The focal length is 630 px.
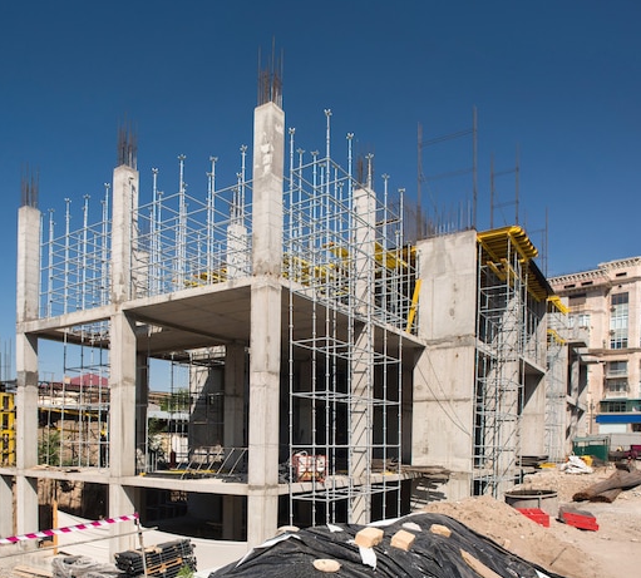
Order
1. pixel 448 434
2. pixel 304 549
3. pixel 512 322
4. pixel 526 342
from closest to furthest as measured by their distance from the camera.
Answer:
1. pixel 304 549
2. pixel 448 434
3. pixel 512 322
4. pixel 526 342

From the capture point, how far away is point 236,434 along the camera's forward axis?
24098 mm

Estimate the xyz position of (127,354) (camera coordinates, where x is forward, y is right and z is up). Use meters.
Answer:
(17.59, -5.41, -1.82)

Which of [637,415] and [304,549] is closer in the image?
[304,549]

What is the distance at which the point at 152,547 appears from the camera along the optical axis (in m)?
14.9

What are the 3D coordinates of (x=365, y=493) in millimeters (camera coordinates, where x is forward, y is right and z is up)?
(16922, 1188, -5402)

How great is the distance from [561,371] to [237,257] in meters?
26.3

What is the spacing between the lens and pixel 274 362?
14.3 meters

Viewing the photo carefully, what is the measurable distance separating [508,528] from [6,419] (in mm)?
17248

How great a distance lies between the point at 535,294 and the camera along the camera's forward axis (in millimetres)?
31631

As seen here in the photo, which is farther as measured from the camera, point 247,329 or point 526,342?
point 526,342

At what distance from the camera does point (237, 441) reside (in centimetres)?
2405

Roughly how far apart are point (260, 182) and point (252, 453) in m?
6.14

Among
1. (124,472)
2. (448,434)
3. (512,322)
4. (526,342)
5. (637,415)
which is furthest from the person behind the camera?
(637,415)

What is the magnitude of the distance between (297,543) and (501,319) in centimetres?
2054

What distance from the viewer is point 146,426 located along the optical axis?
993 inches

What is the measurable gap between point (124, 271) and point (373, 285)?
7.26 meters

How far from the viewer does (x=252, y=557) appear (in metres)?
7.20

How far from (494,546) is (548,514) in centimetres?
1043

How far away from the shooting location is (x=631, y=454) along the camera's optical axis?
121 feet

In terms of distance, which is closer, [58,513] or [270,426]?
[270,426]

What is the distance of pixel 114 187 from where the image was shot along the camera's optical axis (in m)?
17.9

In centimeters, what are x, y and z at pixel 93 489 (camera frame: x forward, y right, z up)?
(2758, -990, -874)
